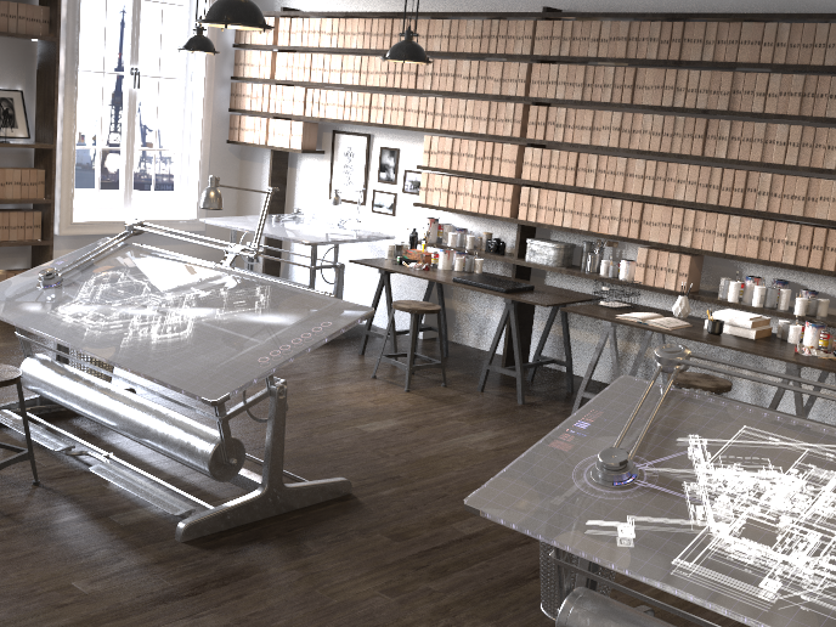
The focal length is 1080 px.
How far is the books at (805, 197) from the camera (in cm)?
603.5
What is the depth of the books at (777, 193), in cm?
613.4
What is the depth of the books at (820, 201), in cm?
599.2
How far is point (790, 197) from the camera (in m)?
6.05
